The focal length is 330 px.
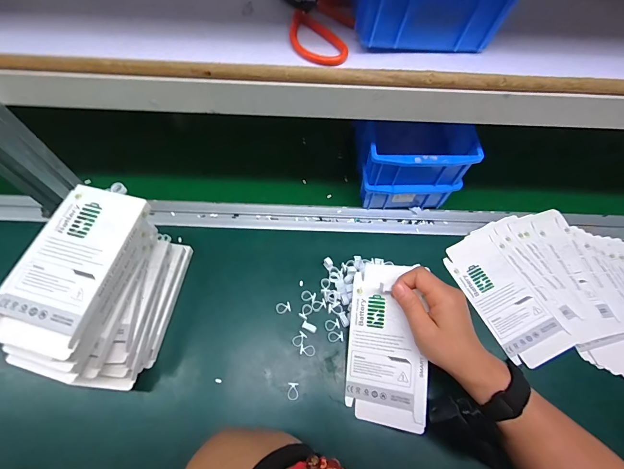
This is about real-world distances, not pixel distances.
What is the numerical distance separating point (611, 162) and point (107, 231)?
3.533 ft

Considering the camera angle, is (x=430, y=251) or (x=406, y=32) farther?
(x=430, y=251)

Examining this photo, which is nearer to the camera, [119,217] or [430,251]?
[119,217]

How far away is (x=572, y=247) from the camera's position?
458 mm

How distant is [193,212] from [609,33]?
571 mm

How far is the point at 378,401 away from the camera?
0.368 m

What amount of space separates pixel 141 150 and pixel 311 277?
384mm

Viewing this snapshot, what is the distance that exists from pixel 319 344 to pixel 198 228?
233mm

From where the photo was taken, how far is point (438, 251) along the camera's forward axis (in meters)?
0.469

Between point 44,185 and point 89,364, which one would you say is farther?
point 44,185

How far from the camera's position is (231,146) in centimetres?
66.3

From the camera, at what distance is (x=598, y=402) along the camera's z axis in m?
0.400

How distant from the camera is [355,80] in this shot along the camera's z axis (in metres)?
0.304

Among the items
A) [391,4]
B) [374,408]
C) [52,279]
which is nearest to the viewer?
[391,4]

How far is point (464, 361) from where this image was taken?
323 millimetres

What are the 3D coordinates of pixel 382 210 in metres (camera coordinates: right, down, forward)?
(0.107, -0.036, 0.502)

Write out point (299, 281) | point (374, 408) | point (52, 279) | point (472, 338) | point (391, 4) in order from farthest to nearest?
point (299, 281)
point (374, 408)
point (472, 338)
point (52, 279)
point (391, 4)

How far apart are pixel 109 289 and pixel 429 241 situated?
1.303 feet

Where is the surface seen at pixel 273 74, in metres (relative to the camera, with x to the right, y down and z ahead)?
(-0.034, -0.144, 0.298)

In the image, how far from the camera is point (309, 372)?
0.393 metres

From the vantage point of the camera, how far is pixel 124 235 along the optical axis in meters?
0.311

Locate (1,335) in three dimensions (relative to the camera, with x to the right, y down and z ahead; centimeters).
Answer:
(-27.3, 8.8, 29.2)

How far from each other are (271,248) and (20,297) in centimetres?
26.5
